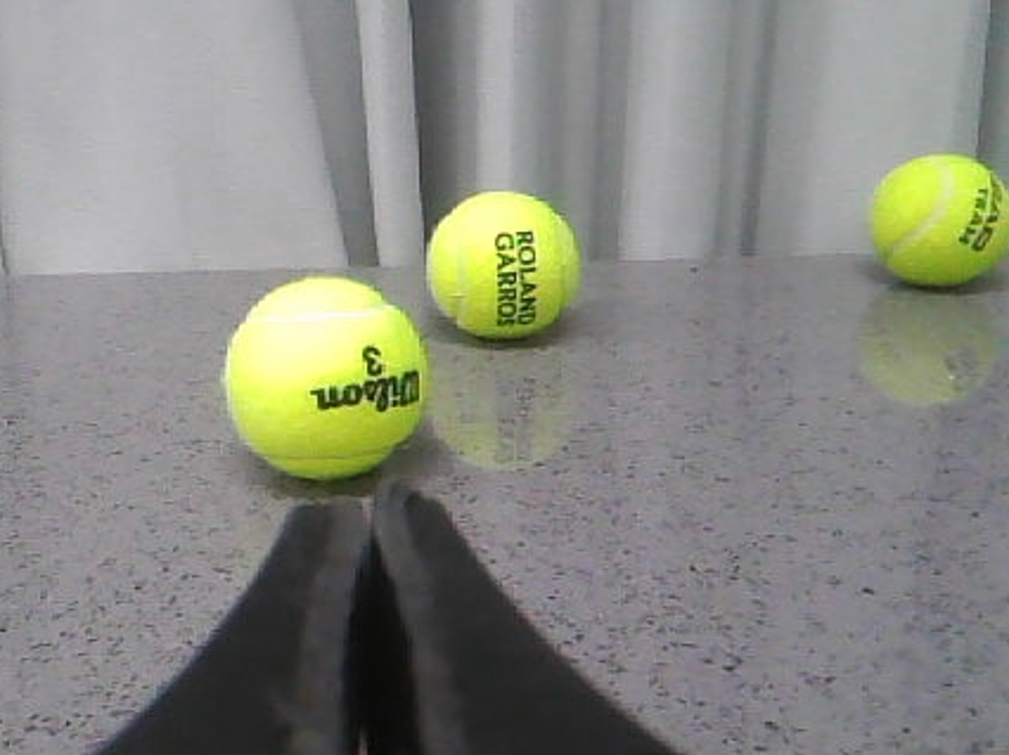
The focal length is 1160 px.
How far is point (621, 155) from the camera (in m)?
0.66
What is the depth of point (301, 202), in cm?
65.8
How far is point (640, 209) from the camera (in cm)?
66.3
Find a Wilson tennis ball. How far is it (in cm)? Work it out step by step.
Position in the image: (328, 372)
Endpoints: (223, 378), (427, 378)
Size in pixels = 427 − 223 = 204 px
True size ≈ 6.7 cm
Distance = focal length × true size ÷ size in pixels = 1160 × 6.7 ÷ 204 = 38.1 cm
